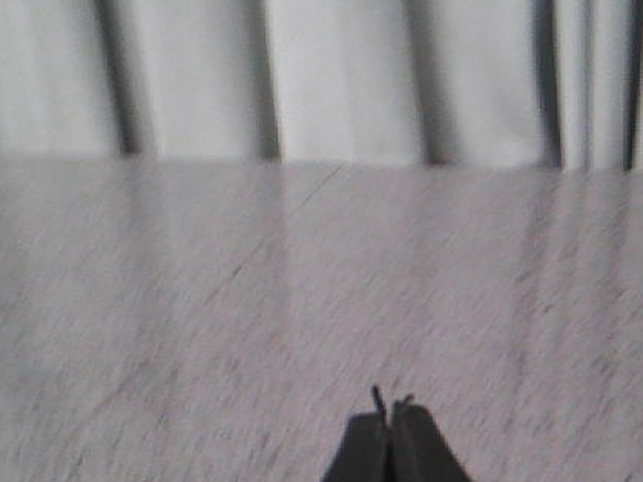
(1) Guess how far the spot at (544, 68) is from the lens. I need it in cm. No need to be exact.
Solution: approx. 62 centimetres
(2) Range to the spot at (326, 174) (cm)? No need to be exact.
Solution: approx. 62 centimetres
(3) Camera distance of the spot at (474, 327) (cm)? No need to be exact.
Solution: approx. 36 centimetres
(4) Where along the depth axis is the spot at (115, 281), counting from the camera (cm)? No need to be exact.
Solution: approx. 44 centimetres
